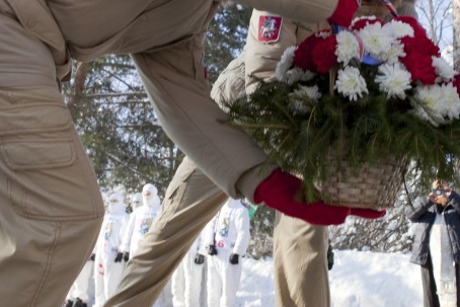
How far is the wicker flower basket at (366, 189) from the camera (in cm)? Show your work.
Edges: (319, 186), (401, 186)
Actual size ≈ 22.4 cm
Apparent size = 401 - 319 = 82 px
Focal length ≈ 920 px
Distance = focal length × actual size / apparent size = 920 × 22.4 / 82 = 251.3 cm
